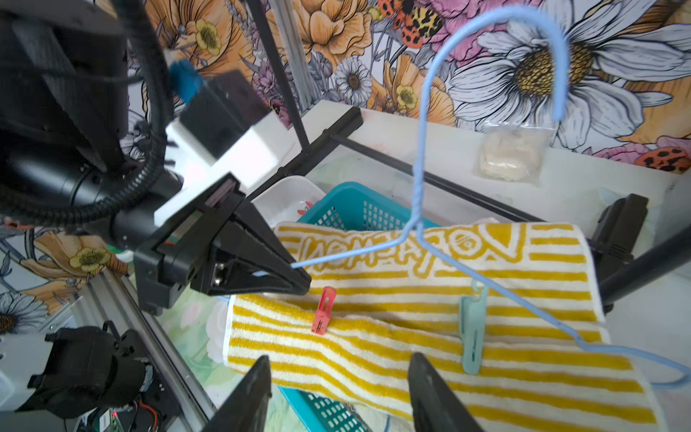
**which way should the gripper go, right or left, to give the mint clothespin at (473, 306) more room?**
Left.

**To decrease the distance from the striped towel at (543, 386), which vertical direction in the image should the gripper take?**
Down.

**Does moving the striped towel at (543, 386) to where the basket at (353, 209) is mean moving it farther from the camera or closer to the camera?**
Farther.

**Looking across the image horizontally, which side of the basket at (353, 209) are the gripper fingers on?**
Left.

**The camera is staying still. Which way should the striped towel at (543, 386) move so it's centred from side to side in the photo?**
Left.

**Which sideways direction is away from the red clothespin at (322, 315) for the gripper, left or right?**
Right.

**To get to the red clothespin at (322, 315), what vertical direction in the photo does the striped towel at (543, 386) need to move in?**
Up.

